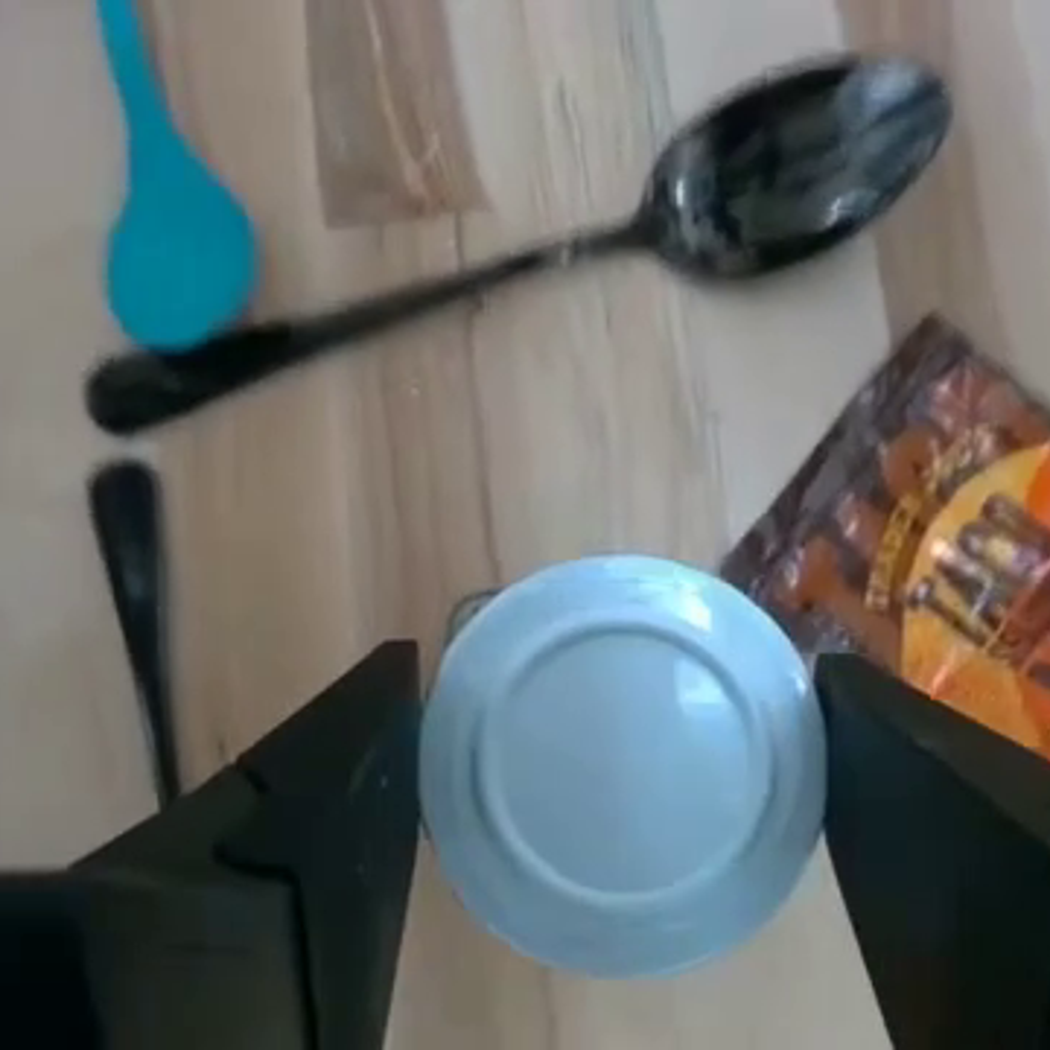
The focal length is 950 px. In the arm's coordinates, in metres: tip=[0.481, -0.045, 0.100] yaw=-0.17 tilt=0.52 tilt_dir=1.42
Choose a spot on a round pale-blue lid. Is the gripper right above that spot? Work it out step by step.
Round pale-blue lid: at (616, 765)
Spot straight below the gripper: (627, 694)
Gap right in the picture ≈ -0.002 m
Gap up in the picture ≈ -0.006 m
Picture right, in the arm's axes = (cos(yaw), sin(yaw)) = (cos(-0.17), sin(-0.17)) = (0.986, -0.169)
Picture up, in the arm's axes = (-sin(yaw), cos(yaw)) = (0.169, 0.986)
Move = gap right × picture right + gap up × picture up = -0.002 × (0.986, -0.169) + (-0.006) × (0.169, 0.986) = (-0.003, -0.006) m
New position = tip + move = (0.481, -0.045) + (-0.003, -0.006) = (0.478, -0.051) m
Length of the move = √((-0.003)² + (-0.006)²) = 0.007 m
Lined up (within 0.02 m)? 0.007 < 0.02, so yes
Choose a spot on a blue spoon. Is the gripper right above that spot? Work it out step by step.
Blue spoon: at (173, 217)
Spot straight below the gripper: (627, 694)
Gap right in the picture ≈ -0.098 m
Gap up in the picture ≈ 0.112 m
Picture right, in the arm's axes = (cos(yaw), sin(yaw)) = (cos(-0.17), sin(-0.17)) = (0.986, -0.169)
Picture up, in the arm's axes = (-sin(yaw), cos(yaw)) = (0.169, 0.986)
Move = gap right × picture right + gap up × picture up = -0.098 × (0.986, -0.169) + 0.112 × (0.169, 0.986) = (-0.078, 0.127) m
New position = tip + move = (0.481, -0.045) + (-0.078, 0.127) = (0.403, 0.082) m
Length of the move = √((-0.078)² + 0.127²) = 0.149 m
Lined up (within 0.02 m)? 0.149 ≥ 0.02, so no
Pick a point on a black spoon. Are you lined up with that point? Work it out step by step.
Black spoon: at (567, 249)
Spot straight below the gripper: (627, 694)
Gap right in the picture ≈ -0.005 m
Gap up in the picture ≈ 0.105 m
Picture right, in the arm's axes = (cos(yaw), sin(yaw)) = (cos(-0.17), sin(-0.17)) = (0.986, -0.169)
Picture up, in the arm's axes = (-sin(yaw), cos(yaw)) = (0.169, 0.986)
Move = gap right × picture right + gap up × picture up = -0.005 × (0.986, -0.169) + 0.105 × (0.169, 0.986) = (0.013, 0.104) m
New position = tip + move = (0.481, -0.045) + (0.013, 0.104) = (0.494, 0.059) m
Length of the move = √(0.013² + 0.104²) = 0.105 m
Lined up (within 0.02 m)? 0.105 ≥ 0.02, so no
